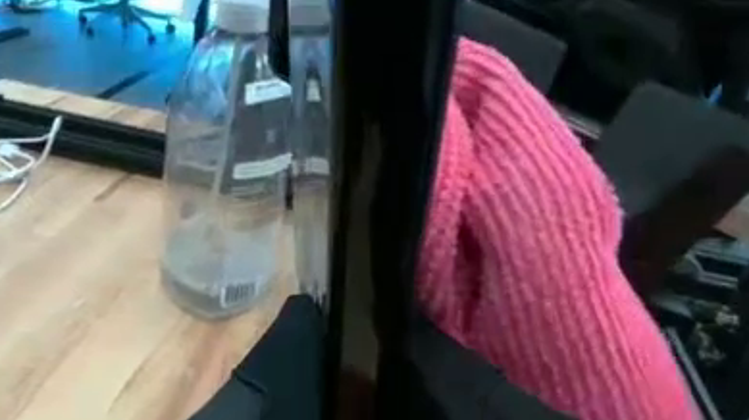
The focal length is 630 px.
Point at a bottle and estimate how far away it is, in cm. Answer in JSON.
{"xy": [228, 105], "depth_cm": 38.2}
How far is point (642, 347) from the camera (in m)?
0.089
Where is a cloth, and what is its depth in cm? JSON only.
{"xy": [528, 295], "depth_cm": 8.6}
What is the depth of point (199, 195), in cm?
41.3
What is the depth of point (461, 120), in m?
0.090
